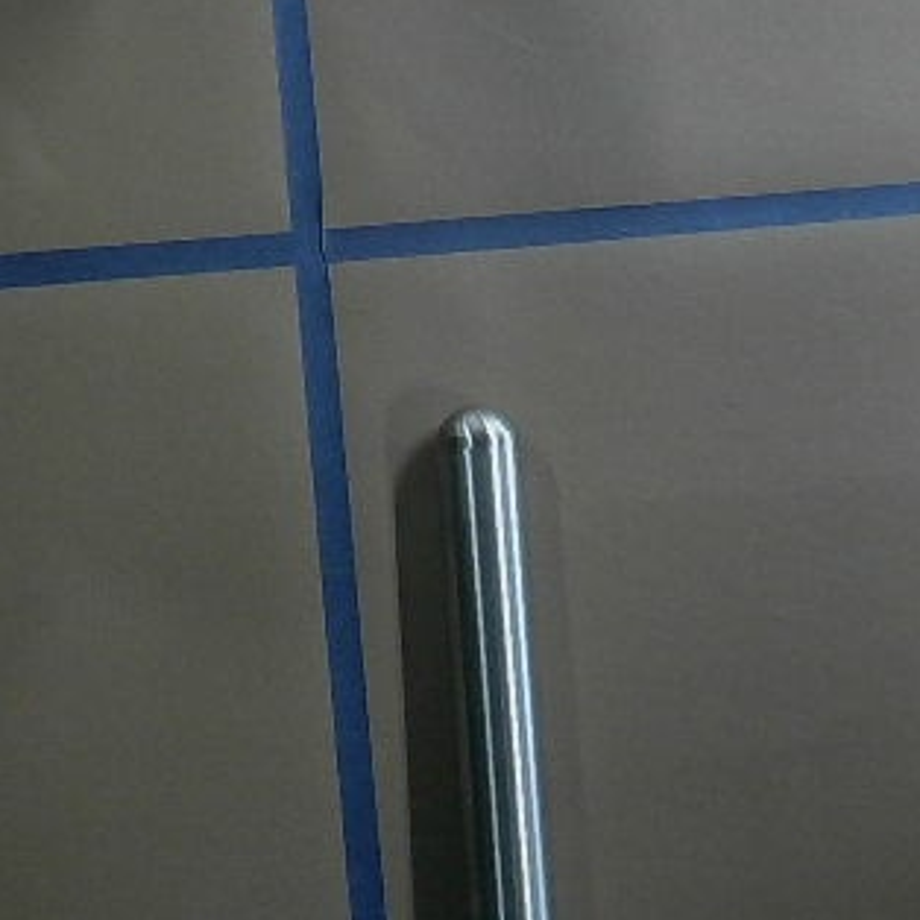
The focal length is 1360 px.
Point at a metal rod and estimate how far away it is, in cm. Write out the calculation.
Position in the image: (479, 440)
Edge pixels: (468, 730), (539, 724)
Apparent span = √((539 − 468)² + (730 − 724)²) = 71 px
Real span ≈ 1.9 cm
Depth = focal length × real span / apparent span = 1360 × 1.9 / 71 = 36.4 cm
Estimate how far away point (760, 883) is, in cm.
38.9
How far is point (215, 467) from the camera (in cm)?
38.4
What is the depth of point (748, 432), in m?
0.397
